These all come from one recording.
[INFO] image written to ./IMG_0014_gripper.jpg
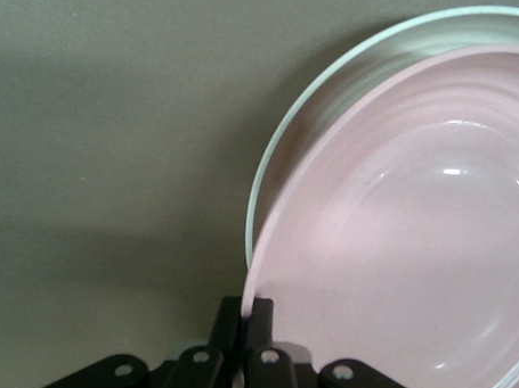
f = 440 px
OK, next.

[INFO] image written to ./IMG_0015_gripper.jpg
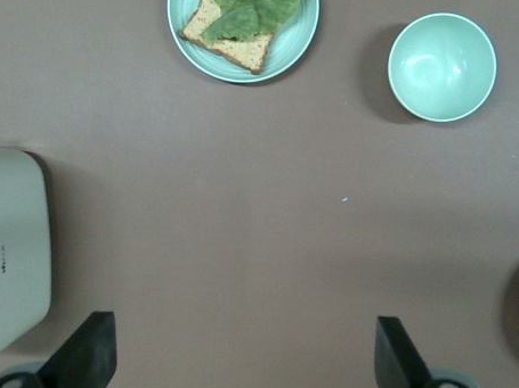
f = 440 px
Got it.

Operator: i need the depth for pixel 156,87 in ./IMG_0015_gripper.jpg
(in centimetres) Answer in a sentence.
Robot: The estimated depth of pixel 156,87 in ./IMG_0015_gripper.jpg from the camera is 60.4 centimeters.
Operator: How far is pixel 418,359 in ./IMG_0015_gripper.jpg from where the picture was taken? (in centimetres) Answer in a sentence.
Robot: Pixel 418,359 in ./IMG_0015_gripper.jpg lies at roughly 12.4 centimeters from the camera.
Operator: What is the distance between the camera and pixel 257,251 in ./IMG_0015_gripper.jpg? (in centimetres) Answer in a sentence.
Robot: Pixel 257,251 in ./IMG_0015_gripper.jpg appears at a camera distance of 62.0 centimeters.
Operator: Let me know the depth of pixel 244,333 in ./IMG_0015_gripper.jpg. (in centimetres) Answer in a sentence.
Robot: From the look of it, pixel 244,333 in ./IMG_0015_gripper.jpg is 63.2 centimeters from the camera.
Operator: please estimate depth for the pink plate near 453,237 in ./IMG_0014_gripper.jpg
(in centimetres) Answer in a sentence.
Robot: The camera depth at the pink plate near 453,237 in ./IMG_0014_gripper.jpg is 20.5 centimeters.
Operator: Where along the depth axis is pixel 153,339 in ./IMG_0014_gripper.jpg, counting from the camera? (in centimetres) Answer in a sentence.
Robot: From the lens, pixel 153,339 in ./IMG_0014_gripper.jpg is about 23.0 centimeters away.
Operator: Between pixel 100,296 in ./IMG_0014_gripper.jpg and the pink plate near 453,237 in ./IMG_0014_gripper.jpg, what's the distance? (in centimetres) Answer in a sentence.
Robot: As the crow flies, pixel 100,296 in ./IMG_0014_gripper.jpg to the pink plate near 453,237 in ./IMG_0014_gripper.jpg is 17.3 centimeters.
